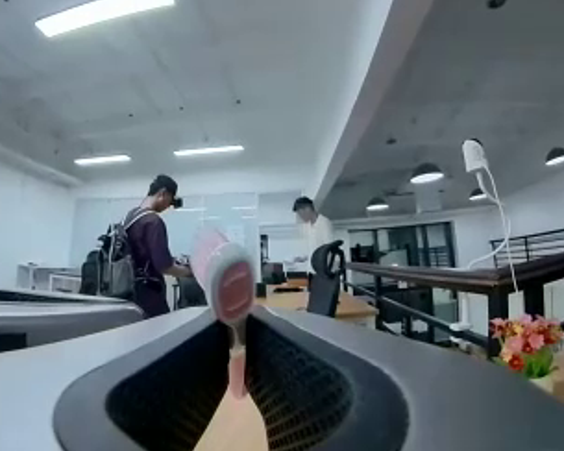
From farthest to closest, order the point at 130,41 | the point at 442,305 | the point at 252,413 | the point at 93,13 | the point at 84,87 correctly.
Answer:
the point at 442,305 > the point at 84,87 > the point at 130,41 > the point at 93,13 > the point at 252,413

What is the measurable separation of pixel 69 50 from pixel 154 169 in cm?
309.4

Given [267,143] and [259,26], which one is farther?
[267,143]

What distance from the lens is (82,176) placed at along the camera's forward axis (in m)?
5.049

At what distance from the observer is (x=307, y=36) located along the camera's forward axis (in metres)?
2.817

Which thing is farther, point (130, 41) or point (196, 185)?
point (196, 185)

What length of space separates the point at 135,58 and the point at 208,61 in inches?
38.08

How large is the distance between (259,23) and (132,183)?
4.259 m

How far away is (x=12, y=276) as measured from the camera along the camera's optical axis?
12.468ft

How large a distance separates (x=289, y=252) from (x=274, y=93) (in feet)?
9.761

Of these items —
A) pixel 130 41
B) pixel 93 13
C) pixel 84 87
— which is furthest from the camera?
pixel 84 87

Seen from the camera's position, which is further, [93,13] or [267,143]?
[267,143]

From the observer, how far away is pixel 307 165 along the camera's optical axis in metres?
5.599

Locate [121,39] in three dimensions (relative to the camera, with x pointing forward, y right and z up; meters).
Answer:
(2.470, -1.880, 2.147)

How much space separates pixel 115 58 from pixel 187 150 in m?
1.850

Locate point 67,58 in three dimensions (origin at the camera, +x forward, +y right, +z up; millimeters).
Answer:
(2558, -2794, 2095)

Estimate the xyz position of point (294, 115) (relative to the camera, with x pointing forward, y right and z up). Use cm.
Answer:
(474.9, 26.8, 194.5)

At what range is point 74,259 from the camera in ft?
16.017

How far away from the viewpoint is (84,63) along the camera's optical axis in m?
2.745

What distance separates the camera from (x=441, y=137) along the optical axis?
202.48 inches

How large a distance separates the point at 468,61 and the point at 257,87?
3029mm

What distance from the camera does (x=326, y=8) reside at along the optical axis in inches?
94.43

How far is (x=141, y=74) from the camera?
10.507 feet
